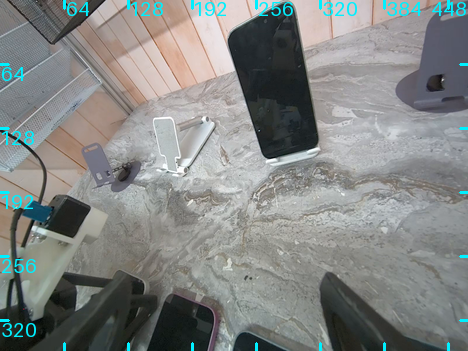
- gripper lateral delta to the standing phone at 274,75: Right: 2.2 in.
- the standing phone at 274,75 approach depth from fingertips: 6.8 in.
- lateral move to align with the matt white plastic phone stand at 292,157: Right: 3.6 in.
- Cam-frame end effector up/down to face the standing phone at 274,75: Up.
